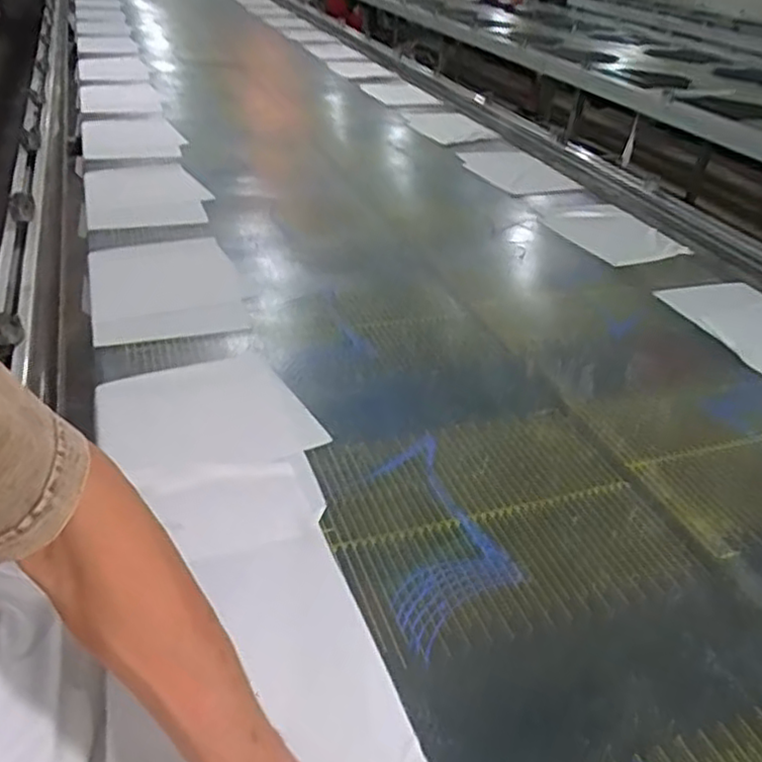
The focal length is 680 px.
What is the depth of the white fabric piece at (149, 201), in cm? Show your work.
Endpoints: (85, 203), (212, 194)
Actual span ≈ 25.1 cm
Apparent span = sqrt((212 - 85)^2 + (203 - 194)^2) = 127 px
Depth = focal length * actual span / apparent span = 680 * 25.1 / 127 = 134.4 cm
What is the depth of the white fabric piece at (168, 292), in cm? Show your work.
Endpoints: (90, 304), (243, 287)
Actual span ≈ 23.3 cm
Apparent span = sqrt((243 - 90)^2 + (304 - 287)^2) = 154 px
Depth = focal length * actual span / apparent span = 680 * 23.3 / 154 = 102.9 cm
